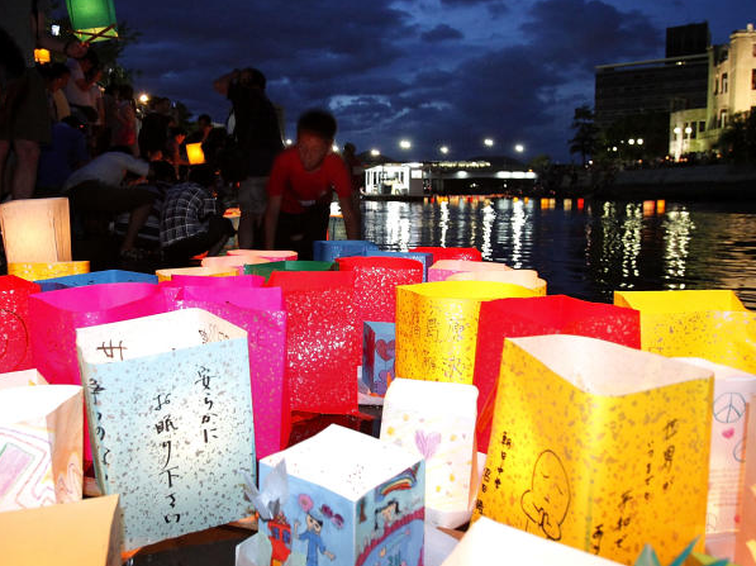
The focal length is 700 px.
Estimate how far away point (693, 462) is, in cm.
67.6
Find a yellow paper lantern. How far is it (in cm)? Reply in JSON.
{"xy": [598, 446], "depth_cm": 63.9}
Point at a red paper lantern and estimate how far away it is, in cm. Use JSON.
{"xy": [536, 326], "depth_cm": 85.8}
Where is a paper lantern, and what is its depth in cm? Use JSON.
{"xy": [169, 421], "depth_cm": 77.3}
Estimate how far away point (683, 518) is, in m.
0.684
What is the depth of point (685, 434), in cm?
66.8
